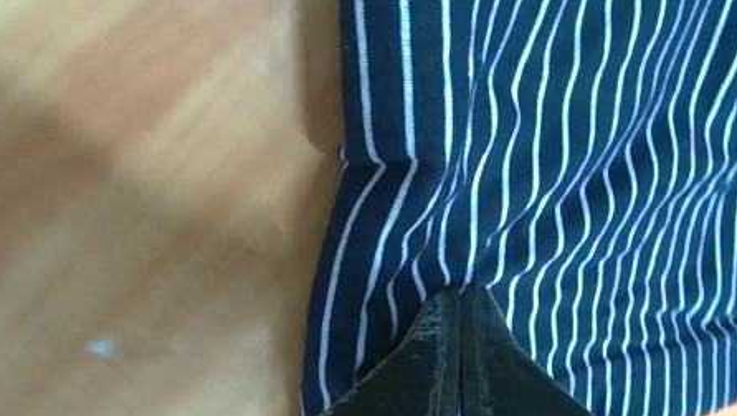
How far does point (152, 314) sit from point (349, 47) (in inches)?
2.16

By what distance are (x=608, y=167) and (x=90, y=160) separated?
106 millimetres

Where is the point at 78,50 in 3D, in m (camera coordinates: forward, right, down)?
(0.102, -0.038, -0.021)

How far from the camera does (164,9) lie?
104 millimetres

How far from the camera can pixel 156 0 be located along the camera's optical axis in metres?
0.103

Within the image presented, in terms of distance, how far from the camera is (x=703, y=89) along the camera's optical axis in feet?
0.539

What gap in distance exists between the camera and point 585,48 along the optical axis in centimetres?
14.0

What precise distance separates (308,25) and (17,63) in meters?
0.040

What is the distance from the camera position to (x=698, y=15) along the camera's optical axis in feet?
0.498

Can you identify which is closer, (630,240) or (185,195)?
(185,195)

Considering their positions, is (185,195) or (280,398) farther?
(280,398)

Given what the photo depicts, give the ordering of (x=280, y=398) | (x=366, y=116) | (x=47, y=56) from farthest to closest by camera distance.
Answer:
(x=280, y=398) → (x=366, y=116) → (x=47, y=56)

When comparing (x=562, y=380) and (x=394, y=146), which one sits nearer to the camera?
(x=394, y=146)

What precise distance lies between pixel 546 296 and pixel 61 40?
111mm

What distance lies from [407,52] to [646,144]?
0.072 m

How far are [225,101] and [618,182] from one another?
9.3 cm

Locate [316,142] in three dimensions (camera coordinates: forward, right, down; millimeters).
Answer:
(125, -8, -11)

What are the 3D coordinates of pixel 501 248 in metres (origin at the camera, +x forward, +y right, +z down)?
(0.148, 0.028, 0.008)

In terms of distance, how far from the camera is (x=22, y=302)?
0.113 m

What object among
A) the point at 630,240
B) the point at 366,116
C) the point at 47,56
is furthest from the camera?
the point at 630,240

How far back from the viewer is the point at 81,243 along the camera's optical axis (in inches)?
4.47

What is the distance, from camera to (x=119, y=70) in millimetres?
105

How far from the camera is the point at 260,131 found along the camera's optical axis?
0.119 m
